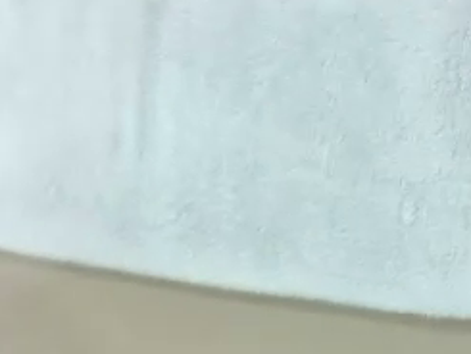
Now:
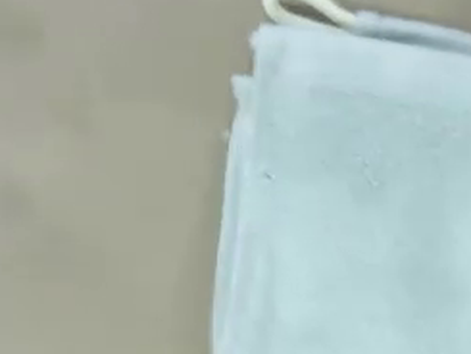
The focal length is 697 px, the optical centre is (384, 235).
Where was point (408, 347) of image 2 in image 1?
out of view
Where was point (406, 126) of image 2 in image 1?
out of view
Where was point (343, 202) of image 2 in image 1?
out of view
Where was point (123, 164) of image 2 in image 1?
out of view
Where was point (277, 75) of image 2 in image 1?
out of view
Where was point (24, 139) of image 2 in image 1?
out of view
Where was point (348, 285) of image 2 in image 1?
out of view
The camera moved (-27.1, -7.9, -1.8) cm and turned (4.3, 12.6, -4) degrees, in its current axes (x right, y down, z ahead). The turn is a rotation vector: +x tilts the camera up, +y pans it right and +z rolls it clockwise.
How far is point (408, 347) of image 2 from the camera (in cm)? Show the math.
Match in image 1: out of view, so can't triangulate
Estimated depth ≈ 27.5 cm
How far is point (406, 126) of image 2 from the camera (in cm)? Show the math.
Match in image 1: out of view, so can't triangulate
Estimated depth ≈ 25.8 cm
